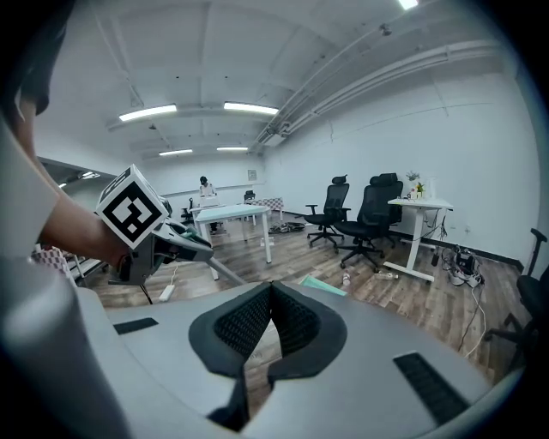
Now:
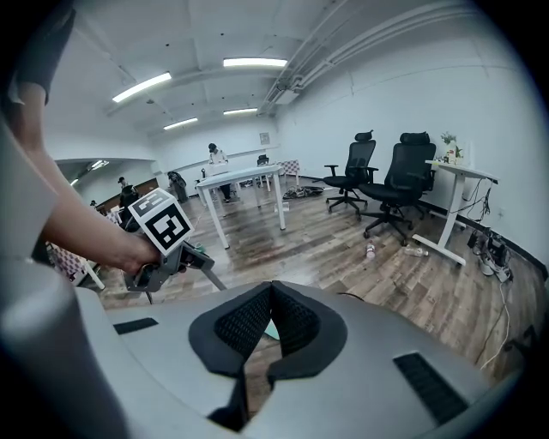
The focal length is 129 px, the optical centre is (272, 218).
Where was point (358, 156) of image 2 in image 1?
[334, 197]
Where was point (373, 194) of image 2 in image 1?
[346, 231]
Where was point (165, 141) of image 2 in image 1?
[159, 166]
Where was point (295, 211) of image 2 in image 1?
[280, 245]
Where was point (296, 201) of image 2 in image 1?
[280, 236]
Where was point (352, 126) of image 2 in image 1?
[330, 169]
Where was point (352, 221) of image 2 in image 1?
[330, 254]
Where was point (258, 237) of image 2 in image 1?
[246, 270]
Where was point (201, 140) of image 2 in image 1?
[192, 170]
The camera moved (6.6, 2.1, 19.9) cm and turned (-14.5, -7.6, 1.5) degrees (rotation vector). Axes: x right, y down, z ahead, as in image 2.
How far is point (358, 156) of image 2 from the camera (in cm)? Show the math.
Same point in image 1: (334, 197)
Lens distortion: too large to triangulate
Depth by eye ≈ 164.6 cm
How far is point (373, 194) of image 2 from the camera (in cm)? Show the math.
Same point in image 1: (346, 231)
Lens distortion: too large to triangulate
Depth by eye ≈ 101.6 cm
